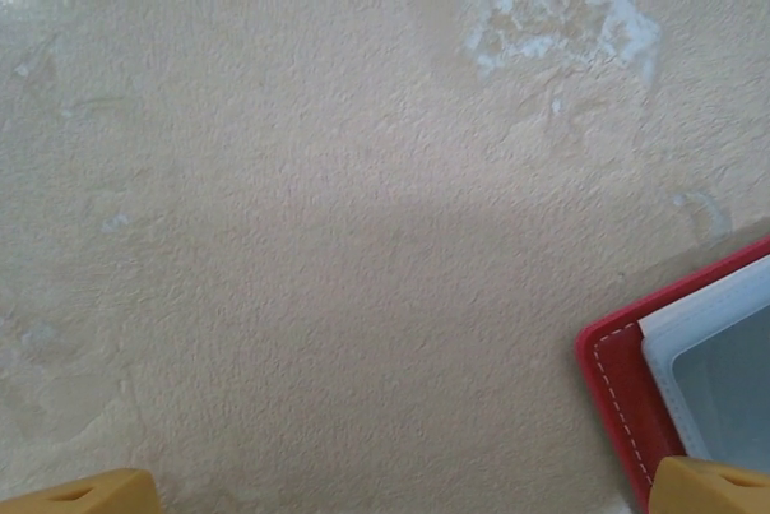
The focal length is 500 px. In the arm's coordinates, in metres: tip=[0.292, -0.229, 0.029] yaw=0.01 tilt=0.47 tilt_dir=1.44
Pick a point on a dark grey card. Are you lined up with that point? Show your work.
Dark grey card: at (745, 384)
Where the gripper would land: (394, 462)
Error right in the picture ≈ 0.070 m
Error up in the picture ≈ 0.018 m
Picture right, in the arm's axes = (cos(yaw), sin(yaw)) = (cos(0.01), sin(0.01)) = (1.000, 0.010)
Picture up, in the arm's axes = (-sin(yaw), cos(yaw)) = (-0.010, 1.000)
Move = error right × picture right + error up × picture up = 0.070 × (1.000, 0.010) + 0.018 × (-0.010, 1.000) = (0.070, 0.019) m
New position = tip + move = (0.292, -0.229) + (0.070, 0.019) = (0.362, -0.210) m
Distance to move = √(0.070² + 0.019²) = 0.073 m
Lined up (within 0.02 m)? 0.073 ≥ 0.02, so no
